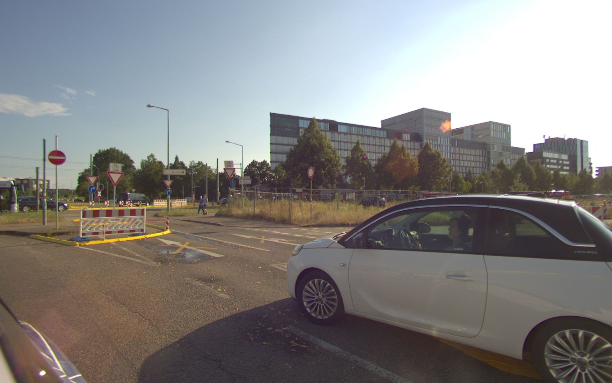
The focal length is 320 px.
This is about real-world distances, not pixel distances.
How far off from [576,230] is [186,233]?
46.1ft

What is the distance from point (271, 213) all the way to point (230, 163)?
14.4 ft

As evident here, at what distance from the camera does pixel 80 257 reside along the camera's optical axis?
8152 millimetres

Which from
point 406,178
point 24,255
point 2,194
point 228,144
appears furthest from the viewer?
point 406,178

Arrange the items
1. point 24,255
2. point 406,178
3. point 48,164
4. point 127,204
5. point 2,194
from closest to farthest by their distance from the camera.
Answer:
point 24,255
point 48,164
point 2,194
point 127,204
point 406,178

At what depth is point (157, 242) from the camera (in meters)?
11.0

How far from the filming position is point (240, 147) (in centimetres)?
5043

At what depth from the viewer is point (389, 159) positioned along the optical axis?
64.1m

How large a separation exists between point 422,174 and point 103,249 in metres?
66.3

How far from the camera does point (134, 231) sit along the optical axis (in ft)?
49.1

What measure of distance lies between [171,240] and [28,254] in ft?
13.1

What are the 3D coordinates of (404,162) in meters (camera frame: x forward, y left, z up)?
(62.62, -20.38, 5.26)

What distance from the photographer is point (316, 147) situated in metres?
52.1

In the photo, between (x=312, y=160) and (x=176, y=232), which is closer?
(x=176, y=232)

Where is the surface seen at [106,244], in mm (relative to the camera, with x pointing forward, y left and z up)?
(10583, 6469, -1736)

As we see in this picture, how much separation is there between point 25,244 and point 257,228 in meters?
9.12

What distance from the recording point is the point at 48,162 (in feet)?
41.5

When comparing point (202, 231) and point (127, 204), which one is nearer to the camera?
point (202, 231)

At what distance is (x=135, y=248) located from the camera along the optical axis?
9.74m

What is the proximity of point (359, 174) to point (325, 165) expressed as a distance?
13.8 m

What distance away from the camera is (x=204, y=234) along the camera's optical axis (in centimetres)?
1357

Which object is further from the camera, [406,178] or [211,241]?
[406,178]

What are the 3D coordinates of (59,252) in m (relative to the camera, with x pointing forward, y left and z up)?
(8.99, 6.85, -1.71)
